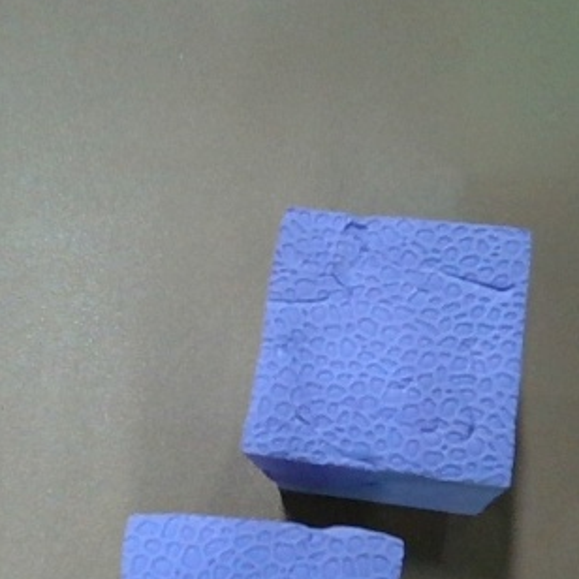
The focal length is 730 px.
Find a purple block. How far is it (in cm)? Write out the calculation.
Pixel: (391, 354)
Opposite edges: (262, 350), (520, 373)
Span in the image = √((520 − 262)² + (373 − 350)²) = 259 px
True span ≈ 5.8 cm
Depth = focal length × true span / span in the image = 730 × 5.8 / 259 = 16.3 cm
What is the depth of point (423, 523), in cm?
21.8
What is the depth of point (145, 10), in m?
0.260
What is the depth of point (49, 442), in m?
0.216
